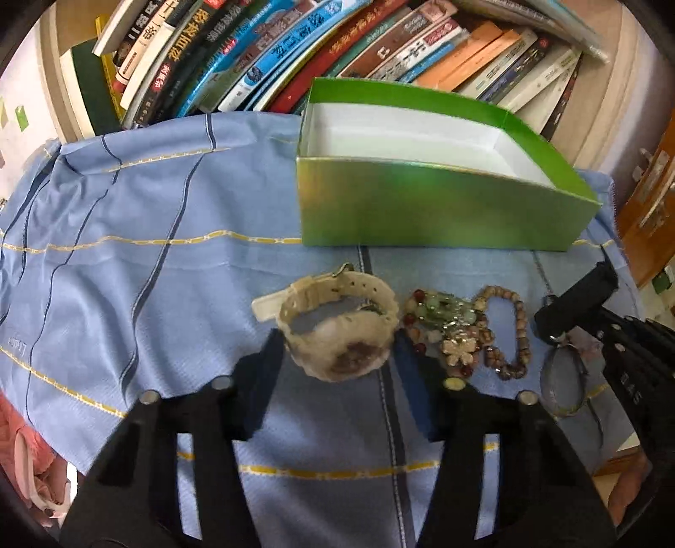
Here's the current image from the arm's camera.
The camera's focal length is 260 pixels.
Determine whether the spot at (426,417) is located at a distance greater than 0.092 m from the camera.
No

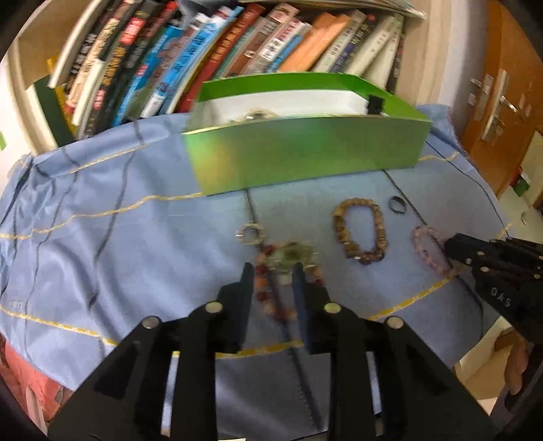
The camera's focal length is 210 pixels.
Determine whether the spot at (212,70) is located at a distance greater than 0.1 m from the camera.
Yes

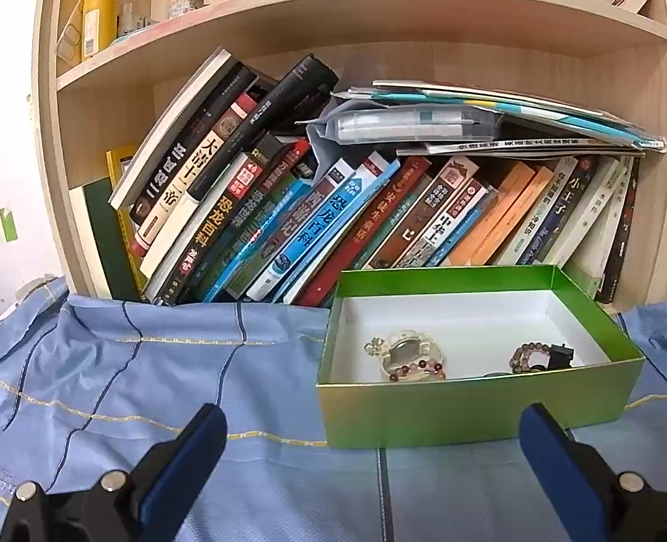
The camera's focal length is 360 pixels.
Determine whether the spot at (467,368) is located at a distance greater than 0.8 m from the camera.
No

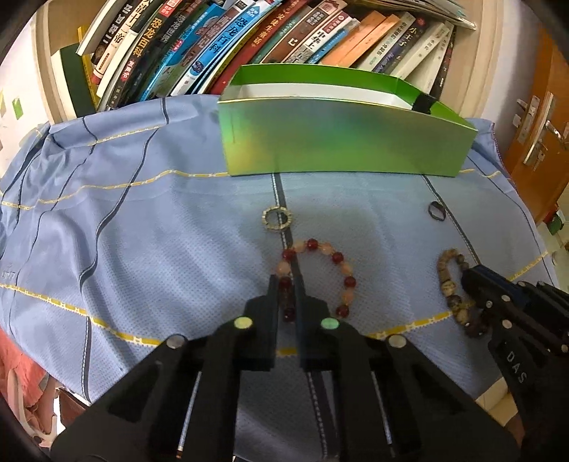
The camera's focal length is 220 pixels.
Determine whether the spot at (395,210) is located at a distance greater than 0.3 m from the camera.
No

